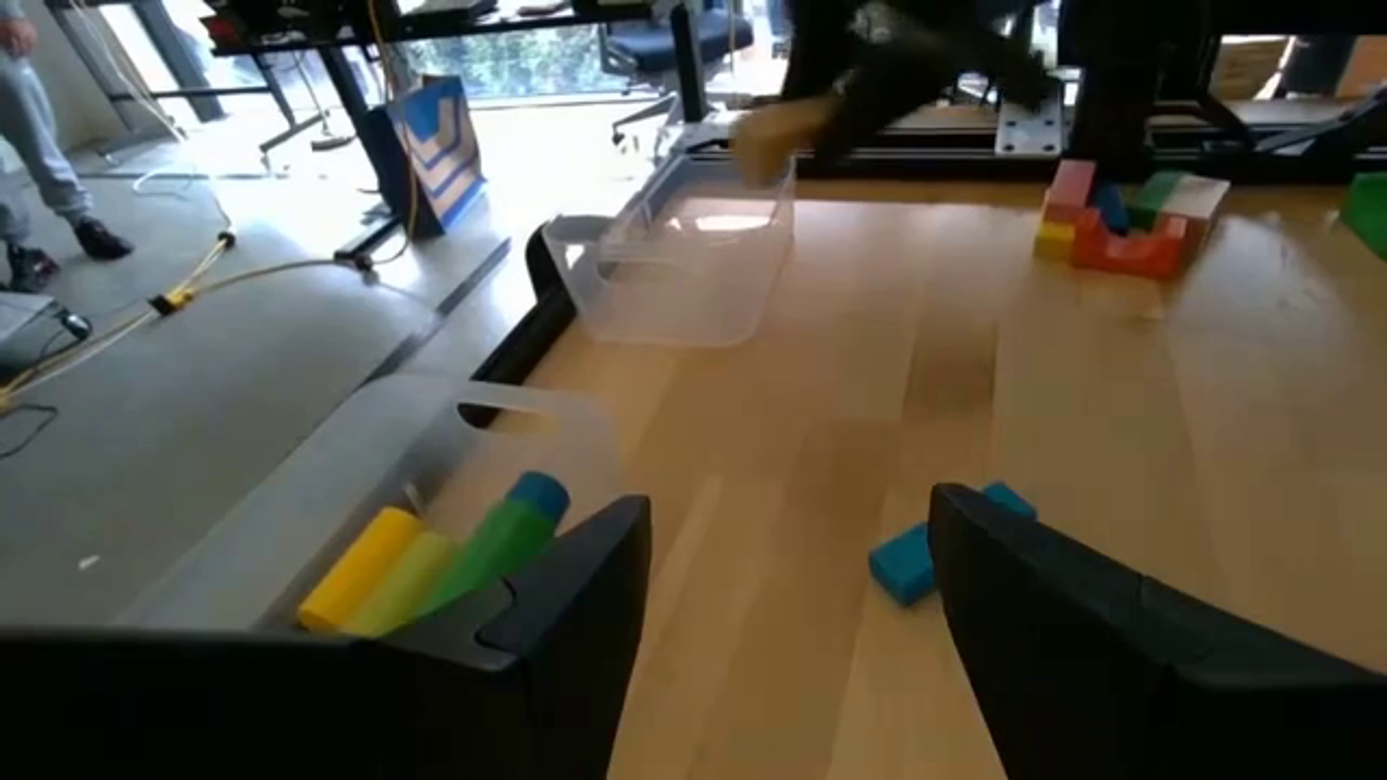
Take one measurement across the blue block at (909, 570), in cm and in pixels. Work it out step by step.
Physical size ≈ 2.6 cm
Edges: (892, 539), (923, 594)
Size in pixels = sqrt((923 - 892)^2 + (594 - 539)^2) = 63 px
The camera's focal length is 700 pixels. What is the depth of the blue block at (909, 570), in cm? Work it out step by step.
Depth = focal length * physical size / size in pixels = 700 * 2.6 / 63 = 28.9 cm
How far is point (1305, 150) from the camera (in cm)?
50.5
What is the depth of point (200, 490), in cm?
174.2
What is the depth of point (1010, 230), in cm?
52.2
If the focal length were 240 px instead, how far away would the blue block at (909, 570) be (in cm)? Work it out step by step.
Depth = focal length * physical size / size in pixels = 240 * 2.6 / 63 = 9.9 cm
